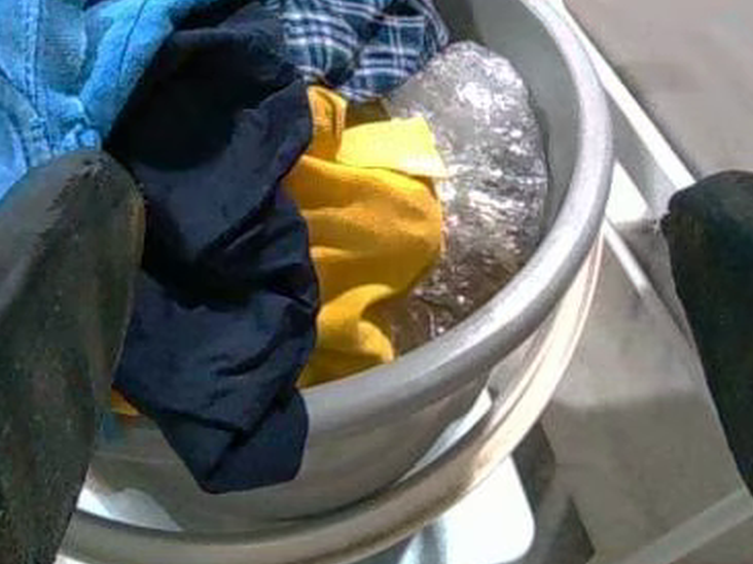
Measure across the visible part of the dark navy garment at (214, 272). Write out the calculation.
Actual span ≈ 14.5 cm
Edge pixels: (205, 10), (222, 491)
Apparent span = √((222 - 205)² + (491 - 10)²) = 481 px
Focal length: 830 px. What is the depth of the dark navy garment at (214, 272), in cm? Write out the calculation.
Distance from the camera = focal length · actual span / apparent span = 830 · 14.5 / 481 = 25.0 cm
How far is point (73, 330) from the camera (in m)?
0.081
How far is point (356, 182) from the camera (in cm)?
28.7
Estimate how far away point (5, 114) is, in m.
0.228
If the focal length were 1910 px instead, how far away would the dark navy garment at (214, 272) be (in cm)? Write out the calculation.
Distance from the camera = focal length · actual span / apparent span = 1910 · 14.5 / 481 = 57.6 cm
